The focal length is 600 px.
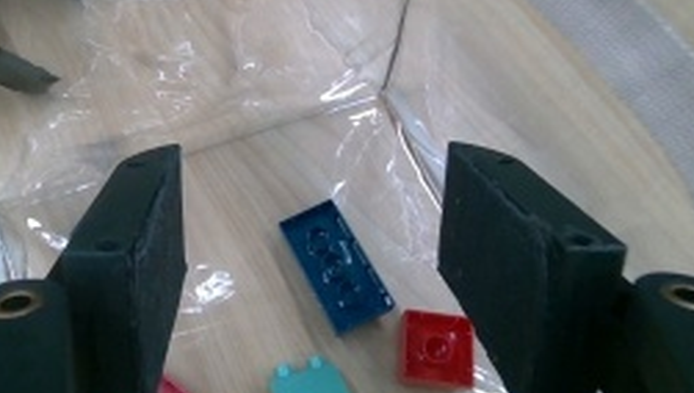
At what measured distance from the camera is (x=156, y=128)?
0.336 meters

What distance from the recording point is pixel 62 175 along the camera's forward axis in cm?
31.9

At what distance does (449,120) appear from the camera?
36.0cm

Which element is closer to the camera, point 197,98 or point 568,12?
point 568,12

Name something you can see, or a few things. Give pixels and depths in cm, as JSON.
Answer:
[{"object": "red brick", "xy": [435, 347], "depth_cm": 29.1}, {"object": "blue brick", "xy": [338, 267], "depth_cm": 30.4}]

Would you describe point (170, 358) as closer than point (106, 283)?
No

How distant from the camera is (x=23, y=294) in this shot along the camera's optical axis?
6.5 cm

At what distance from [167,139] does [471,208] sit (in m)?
0.268

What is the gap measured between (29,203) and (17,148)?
1.43 inches

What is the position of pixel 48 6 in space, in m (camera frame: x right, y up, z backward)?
(-0.193, 0.122, -0.358)

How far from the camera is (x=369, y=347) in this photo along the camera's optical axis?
307 mm

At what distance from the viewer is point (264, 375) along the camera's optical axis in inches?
11.61

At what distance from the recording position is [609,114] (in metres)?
0.375

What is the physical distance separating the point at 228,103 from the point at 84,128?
3.36 inches

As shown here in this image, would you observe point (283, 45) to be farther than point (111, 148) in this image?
Yes

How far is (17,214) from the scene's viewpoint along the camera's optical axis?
12.06 inches

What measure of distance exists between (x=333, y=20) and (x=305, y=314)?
185 mm

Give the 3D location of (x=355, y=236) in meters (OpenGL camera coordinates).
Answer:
(0.003, -0.020, -0.309)
